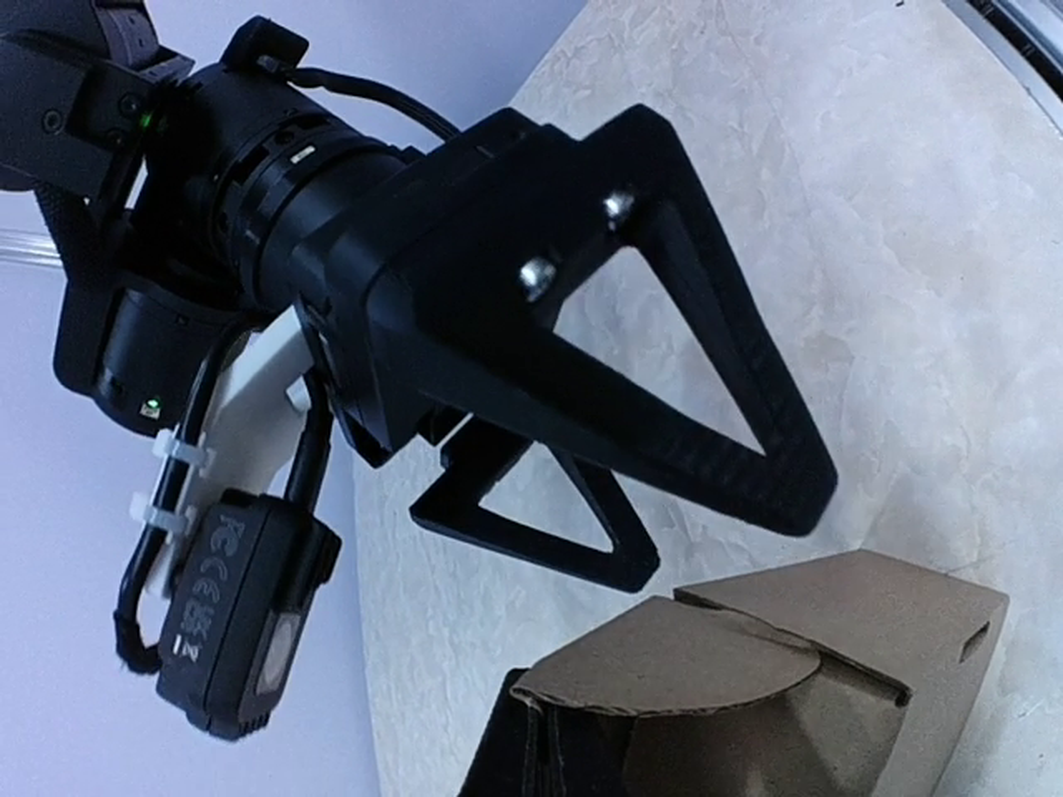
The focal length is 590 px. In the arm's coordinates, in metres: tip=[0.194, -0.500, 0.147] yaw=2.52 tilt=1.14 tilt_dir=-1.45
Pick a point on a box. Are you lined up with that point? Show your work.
Box: at (824, 676)
Spot straight below the gripper: (882, 600)
Offset right in the image ~ 0.025 m (measured in the arm's xy plane; from this camera angle, the point appears left of the landing spot)
Offset up in the image ~ -0.006 m
Image right, in the arm's axes = (cos(yaw), sin(yaw)) = (cos(2.52), sin(2.52)) = (-0.813, 0.582)
Image up, in the arm's axes = (-sin(yaw), cos(yaw)) = (-0.582, -0.813)
Move = offset right * image right + offset up * image up = 0.025 * (-0.813, 0.582) + (-0.006) * (-0.582, -0.813) = (-0.017, 0.019) m
New position = tip + move = (0.194, -0.500) + (-0.017, 0.019) = (0.177, -0.481) m
Distance to move = sqrt((-0.017)**2 + 0.019**2) = 0.025 m
Lined up (within 0.02 m)? 0.025 >= 0.02, so no
